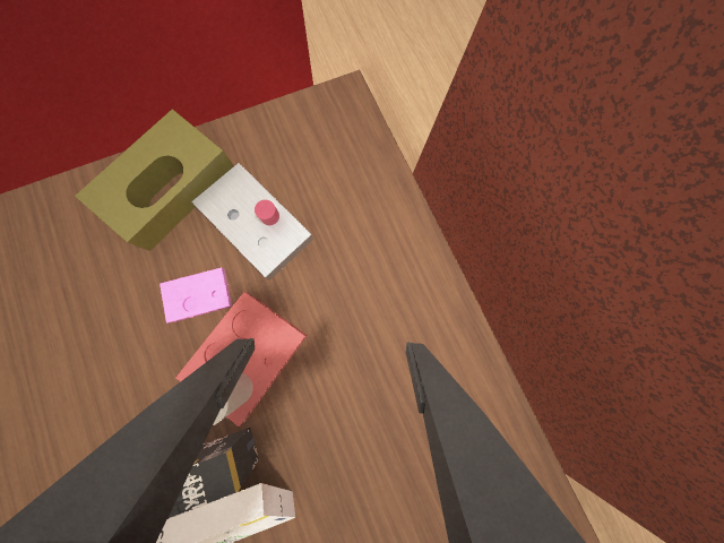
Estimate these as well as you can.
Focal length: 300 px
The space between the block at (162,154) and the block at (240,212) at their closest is 6 millimeters.
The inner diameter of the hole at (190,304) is 17 millimeters.
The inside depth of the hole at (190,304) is 3 millimeters.
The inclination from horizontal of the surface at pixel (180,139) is 0 deg.
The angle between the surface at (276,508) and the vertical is 0 deg.
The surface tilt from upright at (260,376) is 90 deg.
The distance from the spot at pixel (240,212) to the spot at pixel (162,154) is 108 millimeters.
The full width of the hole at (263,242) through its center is 13 millimeters.
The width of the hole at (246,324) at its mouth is 32 millimeters.
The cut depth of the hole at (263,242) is 4 millimeters.
